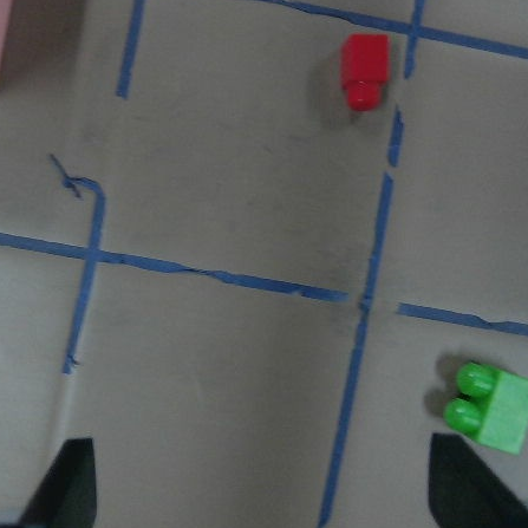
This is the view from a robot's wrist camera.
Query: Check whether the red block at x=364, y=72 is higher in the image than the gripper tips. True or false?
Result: true
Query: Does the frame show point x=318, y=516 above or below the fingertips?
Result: below
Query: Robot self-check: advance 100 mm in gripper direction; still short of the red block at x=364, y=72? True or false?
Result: true
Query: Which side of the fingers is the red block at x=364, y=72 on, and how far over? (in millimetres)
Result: 104 to the right
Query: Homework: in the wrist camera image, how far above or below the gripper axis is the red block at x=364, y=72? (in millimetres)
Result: 168 up
